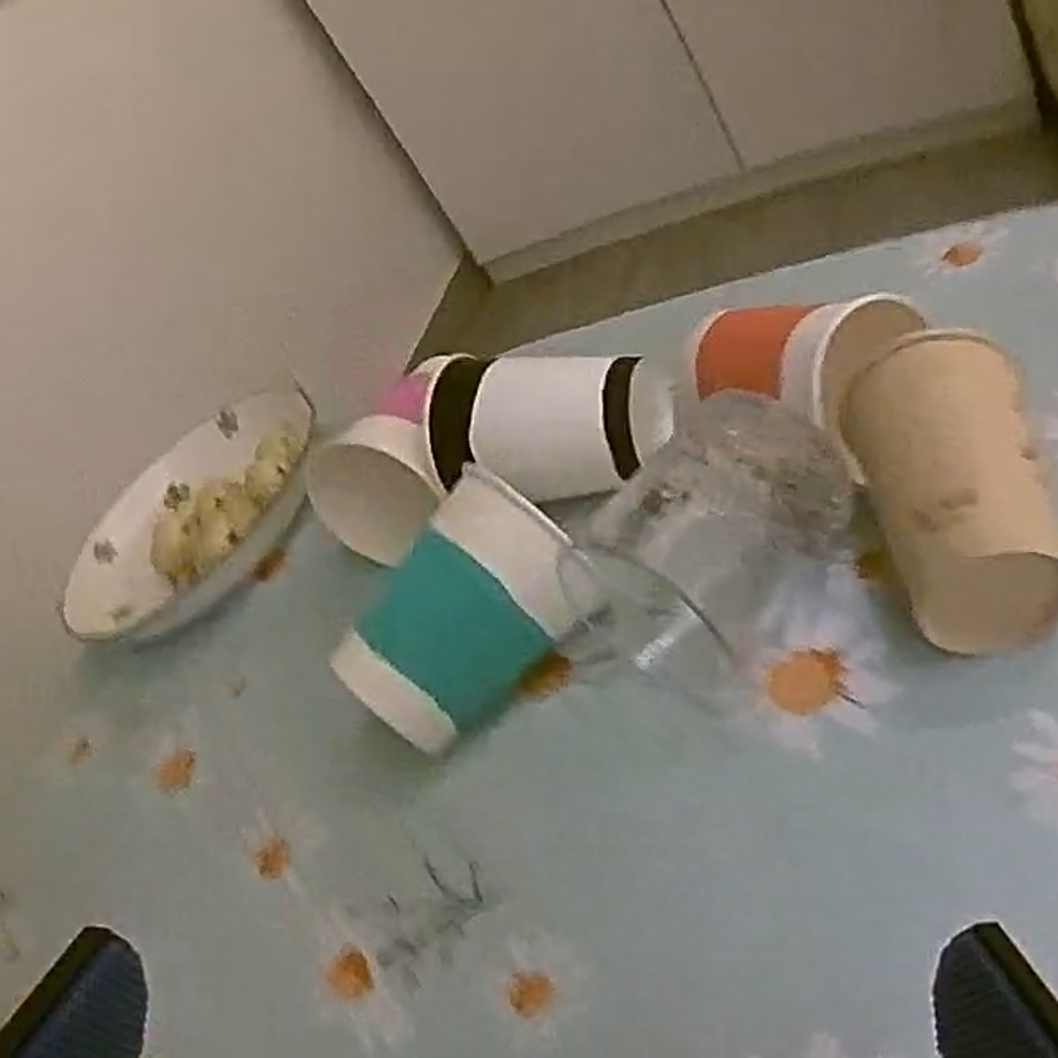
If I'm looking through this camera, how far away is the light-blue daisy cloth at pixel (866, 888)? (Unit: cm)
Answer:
about 26.1 cm
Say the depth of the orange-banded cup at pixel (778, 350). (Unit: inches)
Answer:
about 12.8 in
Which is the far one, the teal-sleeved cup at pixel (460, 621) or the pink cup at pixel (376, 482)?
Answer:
the pink cup
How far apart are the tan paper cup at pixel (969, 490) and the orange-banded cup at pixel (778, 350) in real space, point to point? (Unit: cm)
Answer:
about 9.9 cm
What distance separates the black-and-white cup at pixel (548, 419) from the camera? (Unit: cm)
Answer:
about 39.4 cm
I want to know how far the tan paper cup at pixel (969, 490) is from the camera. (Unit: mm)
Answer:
about 259 mm
